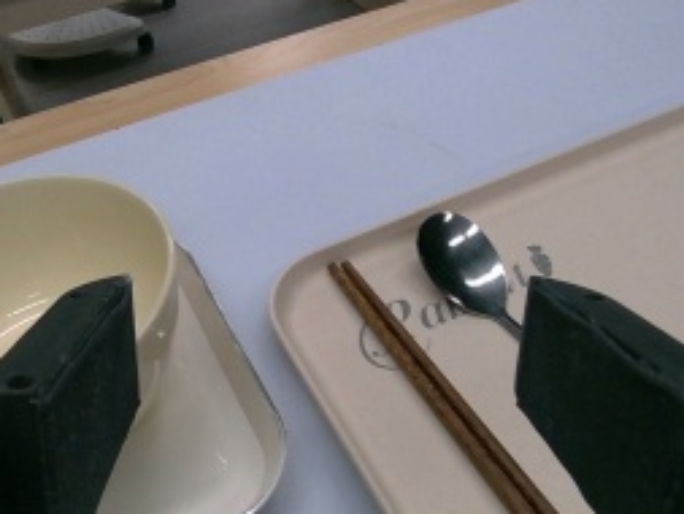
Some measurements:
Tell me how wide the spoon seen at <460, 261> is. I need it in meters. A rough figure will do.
0.03
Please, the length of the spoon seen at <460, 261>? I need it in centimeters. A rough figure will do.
6
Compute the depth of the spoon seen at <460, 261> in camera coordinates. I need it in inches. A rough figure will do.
10
